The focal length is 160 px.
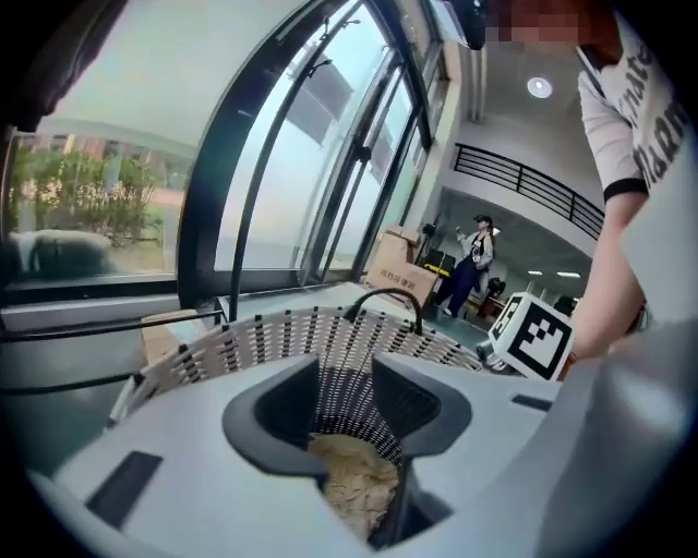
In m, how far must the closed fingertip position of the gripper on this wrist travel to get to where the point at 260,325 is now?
0.13

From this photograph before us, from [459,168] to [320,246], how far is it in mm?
4018

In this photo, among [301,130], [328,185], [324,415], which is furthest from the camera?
[328,185]

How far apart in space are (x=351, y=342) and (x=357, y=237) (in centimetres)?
152.7

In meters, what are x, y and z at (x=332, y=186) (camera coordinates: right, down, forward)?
(-0.093, -0.573, 1.017)

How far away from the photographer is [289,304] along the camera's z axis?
3.192 feet

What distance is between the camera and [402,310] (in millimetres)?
1642

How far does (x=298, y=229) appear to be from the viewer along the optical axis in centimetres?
105.8

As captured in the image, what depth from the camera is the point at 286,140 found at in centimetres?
68.6

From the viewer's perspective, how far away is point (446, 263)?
2.42m

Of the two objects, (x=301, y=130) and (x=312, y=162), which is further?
(x=312, y=162)

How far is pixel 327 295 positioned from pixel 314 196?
2.488ft

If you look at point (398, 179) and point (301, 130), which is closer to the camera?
point (301, 130)

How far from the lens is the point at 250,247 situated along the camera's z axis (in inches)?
32.61

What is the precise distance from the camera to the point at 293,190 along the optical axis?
88.8 centimetres

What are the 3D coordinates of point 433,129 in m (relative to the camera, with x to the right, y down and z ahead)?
(1.456, -2.398, 2.014)

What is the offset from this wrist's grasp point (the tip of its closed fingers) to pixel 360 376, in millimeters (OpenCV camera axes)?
(21, 153, 183)

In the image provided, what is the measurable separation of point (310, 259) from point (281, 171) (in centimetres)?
60.7

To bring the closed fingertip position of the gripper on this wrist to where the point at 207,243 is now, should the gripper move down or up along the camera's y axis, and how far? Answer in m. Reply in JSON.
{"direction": "up", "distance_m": 0.184}

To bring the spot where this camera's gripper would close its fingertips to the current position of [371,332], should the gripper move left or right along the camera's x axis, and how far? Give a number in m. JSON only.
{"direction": "right", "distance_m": 0.035}

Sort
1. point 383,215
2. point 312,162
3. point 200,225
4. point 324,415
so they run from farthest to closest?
point 383,215 → point 312,162 → point 200,225 → point 324,415

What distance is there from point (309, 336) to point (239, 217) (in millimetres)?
753

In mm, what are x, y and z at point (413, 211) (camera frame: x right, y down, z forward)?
(1107, -996, 2481)

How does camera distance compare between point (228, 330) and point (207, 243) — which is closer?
point (228, 330)

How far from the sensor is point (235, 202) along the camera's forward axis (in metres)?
0.65

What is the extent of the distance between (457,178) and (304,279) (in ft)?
13.17

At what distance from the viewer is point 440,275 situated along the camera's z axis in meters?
2.11
